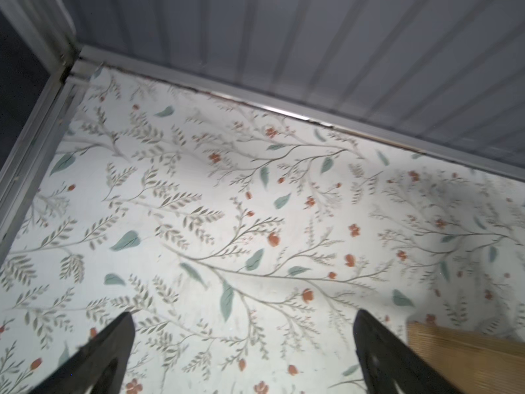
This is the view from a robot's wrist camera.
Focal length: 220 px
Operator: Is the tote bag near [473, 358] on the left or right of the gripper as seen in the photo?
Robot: Right
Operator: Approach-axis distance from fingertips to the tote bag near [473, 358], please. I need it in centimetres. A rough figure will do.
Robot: 6 cm
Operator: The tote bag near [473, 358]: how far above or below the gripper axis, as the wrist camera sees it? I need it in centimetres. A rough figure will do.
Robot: 15 cm down
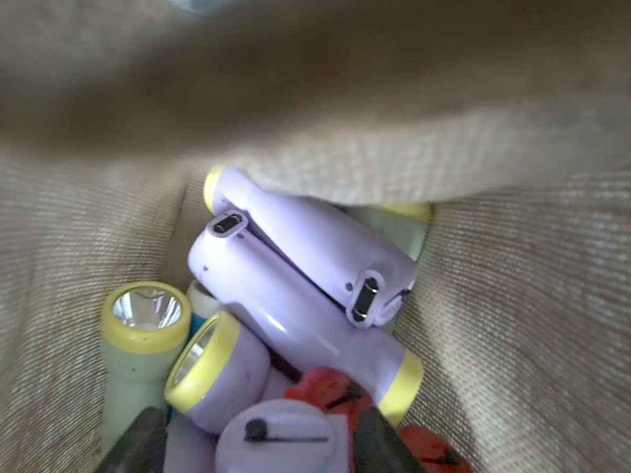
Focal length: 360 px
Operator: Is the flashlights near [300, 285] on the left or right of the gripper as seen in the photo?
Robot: Right
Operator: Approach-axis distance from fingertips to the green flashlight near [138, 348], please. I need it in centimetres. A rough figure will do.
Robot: 7 cm
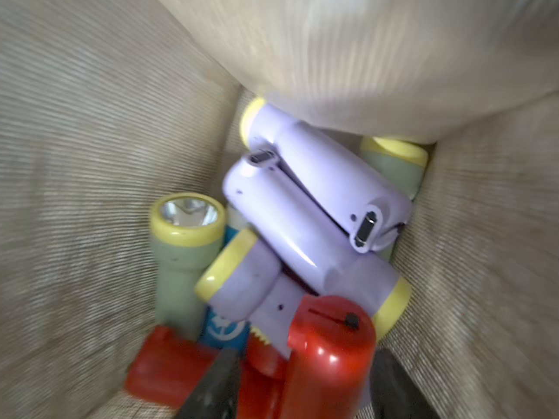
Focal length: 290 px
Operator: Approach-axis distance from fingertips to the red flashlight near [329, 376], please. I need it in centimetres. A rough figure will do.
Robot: 1 cm
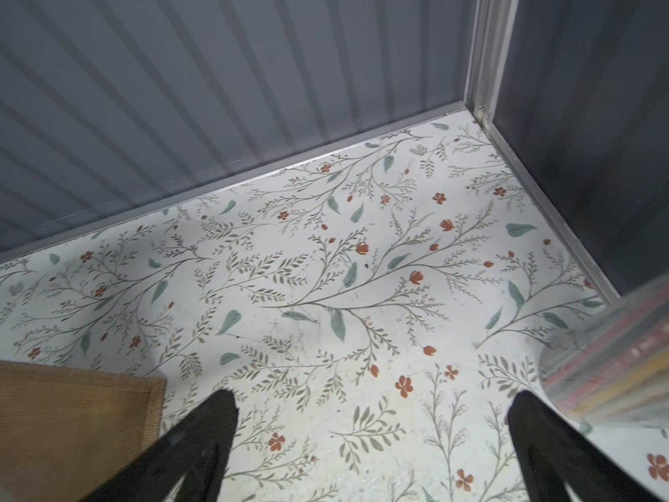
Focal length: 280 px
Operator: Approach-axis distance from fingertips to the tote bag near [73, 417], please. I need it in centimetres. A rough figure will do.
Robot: 8 cm
